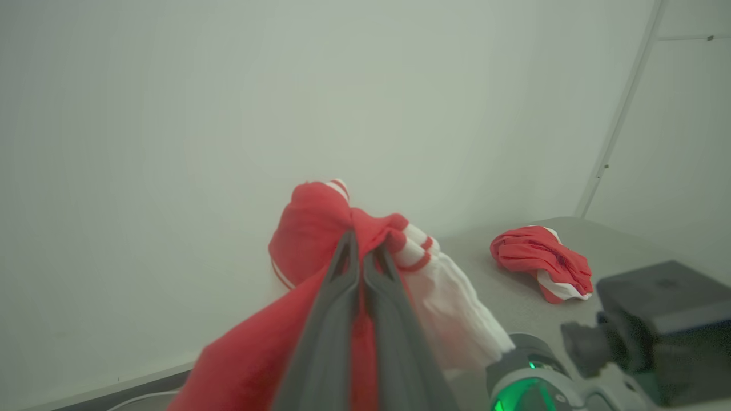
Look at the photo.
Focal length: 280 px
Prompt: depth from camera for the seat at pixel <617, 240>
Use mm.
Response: It's about 846 mm away.

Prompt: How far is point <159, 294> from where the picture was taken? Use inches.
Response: Close to 20.2 in.

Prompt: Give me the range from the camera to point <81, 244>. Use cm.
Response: Roughly 41.7 cm.

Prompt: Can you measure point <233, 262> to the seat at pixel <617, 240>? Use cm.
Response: It comes to 107.9 cm.

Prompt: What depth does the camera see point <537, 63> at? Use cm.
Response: 85.6 cm.

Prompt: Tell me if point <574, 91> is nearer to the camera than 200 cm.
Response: yes

